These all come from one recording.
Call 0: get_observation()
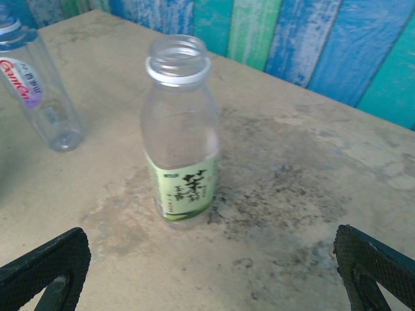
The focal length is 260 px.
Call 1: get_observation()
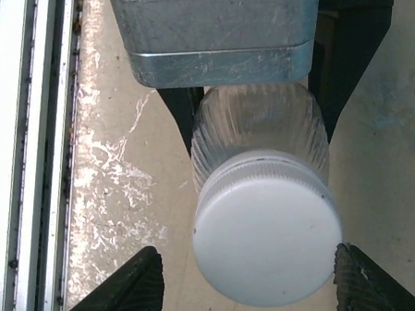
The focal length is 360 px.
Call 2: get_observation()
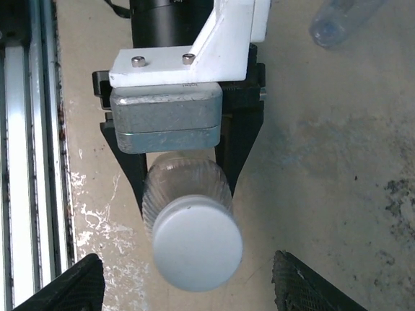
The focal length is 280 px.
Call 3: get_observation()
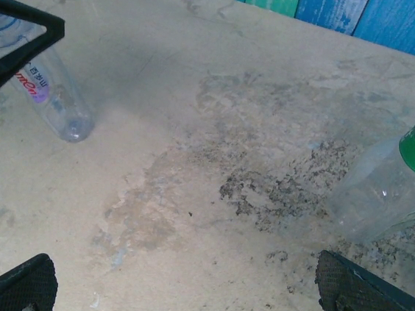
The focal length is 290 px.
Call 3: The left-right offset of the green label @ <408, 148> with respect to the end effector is 149 millimeters to the right.
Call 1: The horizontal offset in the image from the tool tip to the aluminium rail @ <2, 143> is 196 millimeters to the left.
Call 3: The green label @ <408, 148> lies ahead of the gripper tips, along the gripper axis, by 108 millimeters.
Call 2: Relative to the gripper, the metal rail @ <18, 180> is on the left.
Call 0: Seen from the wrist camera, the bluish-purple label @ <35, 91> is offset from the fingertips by 192 millimeters to the left.
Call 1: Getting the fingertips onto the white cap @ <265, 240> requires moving 4 millimeters to the right, 9 millimeters up and 1 millimeter back.
